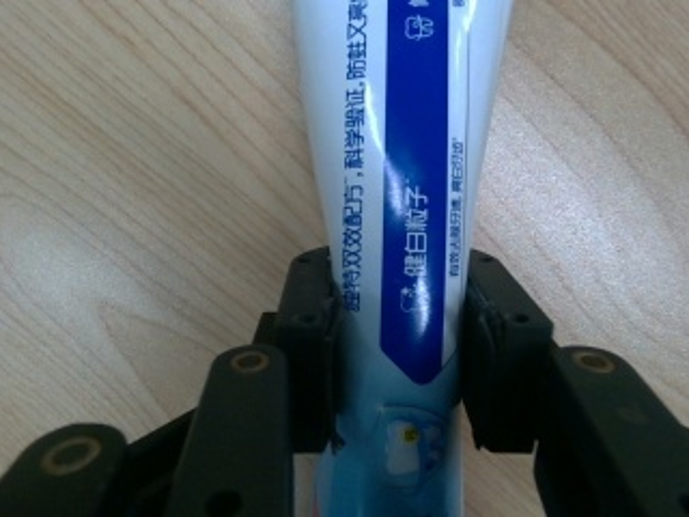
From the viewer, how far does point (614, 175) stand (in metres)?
0.113

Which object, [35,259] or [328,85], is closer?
[328,85]

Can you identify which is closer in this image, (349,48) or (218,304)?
(349,48)

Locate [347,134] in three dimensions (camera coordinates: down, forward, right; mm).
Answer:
(-21, 78, 1)

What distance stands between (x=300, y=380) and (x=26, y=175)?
0.103m

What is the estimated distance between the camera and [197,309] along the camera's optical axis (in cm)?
12.5

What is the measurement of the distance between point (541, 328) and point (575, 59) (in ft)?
0.251

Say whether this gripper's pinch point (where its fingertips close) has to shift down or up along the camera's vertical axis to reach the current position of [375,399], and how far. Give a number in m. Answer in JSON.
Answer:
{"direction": "down", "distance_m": 0.018}

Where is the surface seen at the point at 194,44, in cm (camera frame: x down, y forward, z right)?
(-5.5, 12.0, -3.8)

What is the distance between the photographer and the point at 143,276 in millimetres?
126

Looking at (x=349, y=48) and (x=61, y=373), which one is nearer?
(x=349, y=48)

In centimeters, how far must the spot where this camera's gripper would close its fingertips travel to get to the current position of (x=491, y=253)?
2.9

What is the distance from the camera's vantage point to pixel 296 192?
120 mm

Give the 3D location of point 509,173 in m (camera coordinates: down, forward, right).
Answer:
(-0.021, 0.115, 0.041)

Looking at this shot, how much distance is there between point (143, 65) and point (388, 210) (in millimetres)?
85

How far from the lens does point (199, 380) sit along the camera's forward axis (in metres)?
0.127

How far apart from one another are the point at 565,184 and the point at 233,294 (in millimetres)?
89

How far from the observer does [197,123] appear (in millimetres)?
121

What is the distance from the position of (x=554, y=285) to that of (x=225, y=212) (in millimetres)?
86

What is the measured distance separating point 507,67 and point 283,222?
0.067 meters

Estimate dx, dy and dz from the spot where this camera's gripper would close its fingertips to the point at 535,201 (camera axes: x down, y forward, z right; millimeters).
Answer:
(-21, 3, 37)

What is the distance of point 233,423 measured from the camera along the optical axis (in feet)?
0.188

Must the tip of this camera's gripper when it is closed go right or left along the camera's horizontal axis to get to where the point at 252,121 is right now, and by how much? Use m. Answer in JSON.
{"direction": "left", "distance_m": 0.034}

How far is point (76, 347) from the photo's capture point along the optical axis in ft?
0.423

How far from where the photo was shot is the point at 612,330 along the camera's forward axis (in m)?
0.117
